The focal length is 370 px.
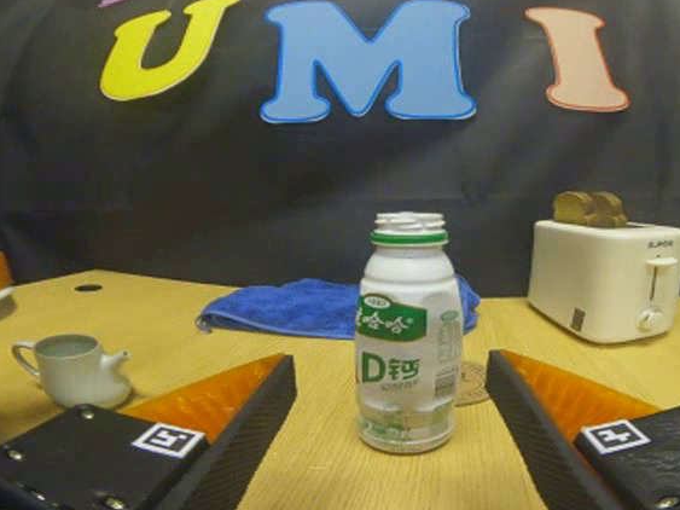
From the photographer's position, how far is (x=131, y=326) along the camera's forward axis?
0.424 metres

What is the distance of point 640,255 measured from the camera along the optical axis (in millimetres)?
287

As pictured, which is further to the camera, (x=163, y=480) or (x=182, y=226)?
(x=182, y=226)

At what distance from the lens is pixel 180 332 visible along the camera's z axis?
42.2 centimetres

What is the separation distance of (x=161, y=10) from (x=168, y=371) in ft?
2.712

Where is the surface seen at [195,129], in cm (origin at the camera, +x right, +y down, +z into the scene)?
(-27.3, -25.7, 59.9)

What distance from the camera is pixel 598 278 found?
0.328 meters

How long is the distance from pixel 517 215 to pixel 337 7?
51.9 cm

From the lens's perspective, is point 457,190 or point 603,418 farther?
point 457,190

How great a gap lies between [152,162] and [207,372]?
1.711 ft

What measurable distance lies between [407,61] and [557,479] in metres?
0.617

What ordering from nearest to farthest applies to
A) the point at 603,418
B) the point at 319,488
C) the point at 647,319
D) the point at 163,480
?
the point at 163,480
the point at 603,418
the point at 319,488
the point at 647,319

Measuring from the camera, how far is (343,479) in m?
0.182

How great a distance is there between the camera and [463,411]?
9.87 inches

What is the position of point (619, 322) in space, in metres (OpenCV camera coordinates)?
(0.305, 0.090, 0.305)

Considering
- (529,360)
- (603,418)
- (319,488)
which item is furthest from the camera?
(319,488)

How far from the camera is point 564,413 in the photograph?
0.085 meters

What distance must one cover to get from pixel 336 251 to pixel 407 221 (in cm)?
42.1

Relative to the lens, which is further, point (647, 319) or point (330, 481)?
point (647, 319)

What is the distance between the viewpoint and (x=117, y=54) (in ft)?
1.928

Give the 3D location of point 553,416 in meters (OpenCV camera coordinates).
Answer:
(0.063, 0.057, 0.085)

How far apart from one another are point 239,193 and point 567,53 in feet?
2.168

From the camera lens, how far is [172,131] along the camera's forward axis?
612 mm
